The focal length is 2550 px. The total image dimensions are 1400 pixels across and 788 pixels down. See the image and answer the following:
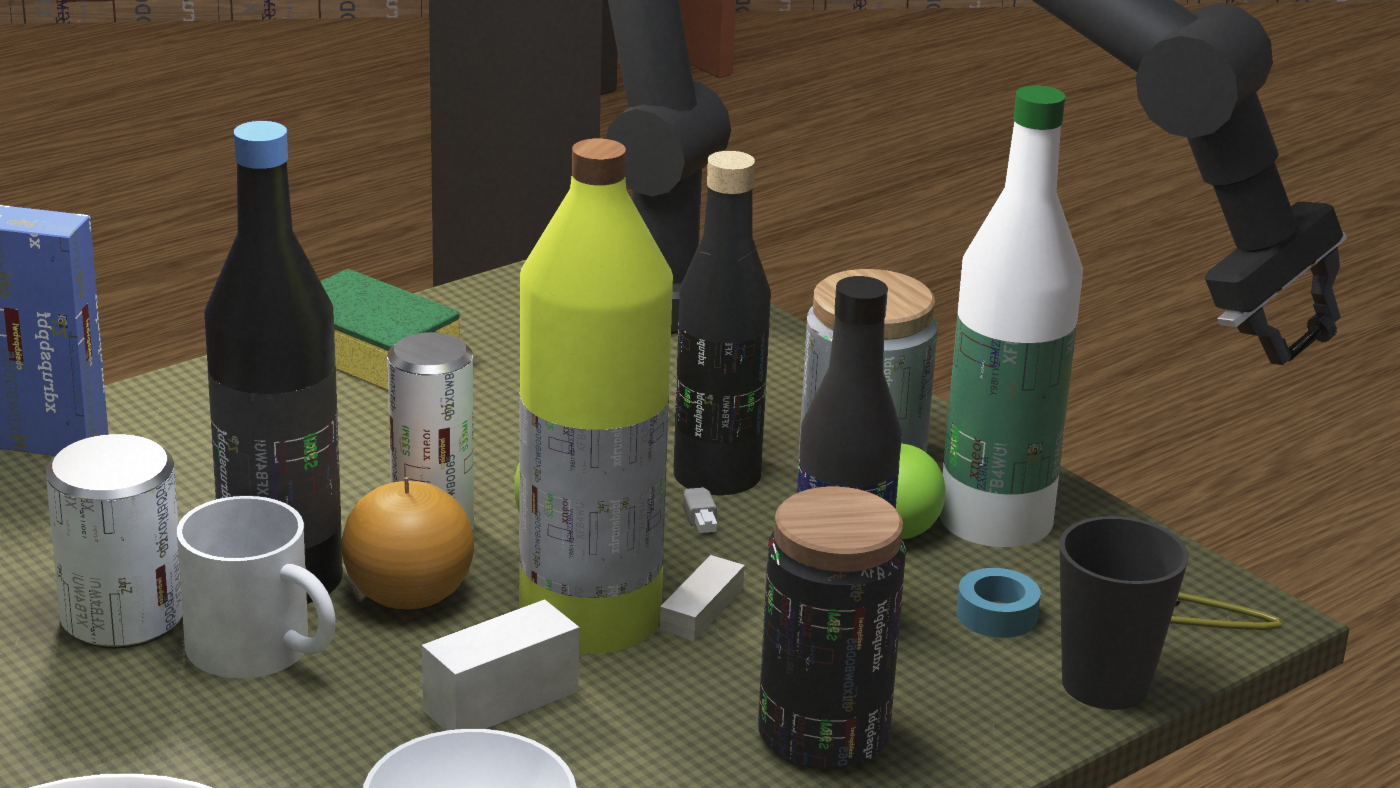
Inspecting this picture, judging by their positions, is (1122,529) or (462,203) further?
(462,203)

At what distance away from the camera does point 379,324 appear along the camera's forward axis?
1.83m

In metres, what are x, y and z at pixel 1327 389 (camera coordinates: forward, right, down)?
(3.677, 0.904, -0.006)

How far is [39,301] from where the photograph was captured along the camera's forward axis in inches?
65.86

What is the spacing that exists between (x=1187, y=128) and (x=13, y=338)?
77.7 centimetres

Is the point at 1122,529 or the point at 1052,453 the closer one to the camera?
the point at 1122,529

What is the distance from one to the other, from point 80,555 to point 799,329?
638 mm

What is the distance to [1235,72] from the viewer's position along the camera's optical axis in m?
1.58

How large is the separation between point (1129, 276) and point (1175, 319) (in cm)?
15.4

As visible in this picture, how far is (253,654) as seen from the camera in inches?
59.08

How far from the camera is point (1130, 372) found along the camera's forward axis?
370.2 centimetres

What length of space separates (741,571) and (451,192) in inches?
70.38

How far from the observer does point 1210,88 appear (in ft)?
5.23

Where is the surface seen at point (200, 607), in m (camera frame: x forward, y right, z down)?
(1.491, -0.292, 0.125)

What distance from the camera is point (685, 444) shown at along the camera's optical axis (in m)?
1.71

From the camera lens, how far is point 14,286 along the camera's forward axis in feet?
5.48

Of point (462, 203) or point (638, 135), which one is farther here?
point (462, 203)
